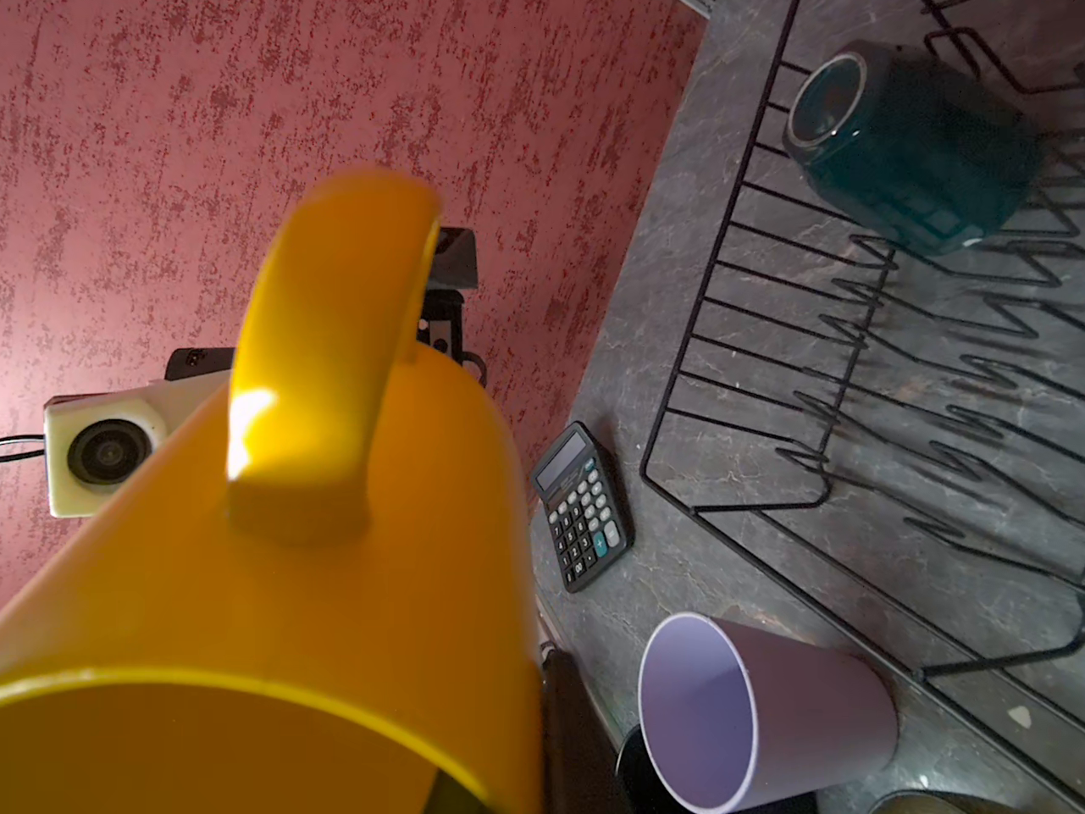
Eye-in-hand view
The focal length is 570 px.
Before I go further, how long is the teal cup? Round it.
5 inches.

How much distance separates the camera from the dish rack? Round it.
12 inches from the camera.

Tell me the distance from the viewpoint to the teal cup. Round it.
It's 11 inches away.

